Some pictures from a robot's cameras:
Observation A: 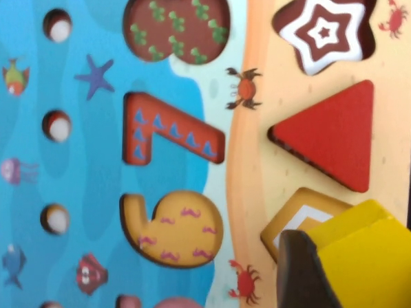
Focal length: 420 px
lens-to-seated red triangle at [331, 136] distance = 5.3 inches
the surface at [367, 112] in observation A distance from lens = 5.2 inches
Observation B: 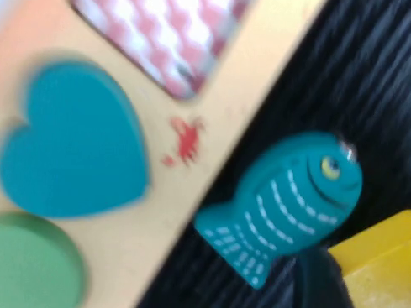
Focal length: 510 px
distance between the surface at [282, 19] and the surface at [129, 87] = 1.5 inches
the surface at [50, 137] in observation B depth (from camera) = 4.6 inches
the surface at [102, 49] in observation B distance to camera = 4.5 inches
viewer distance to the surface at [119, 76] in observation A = 6.0 inches
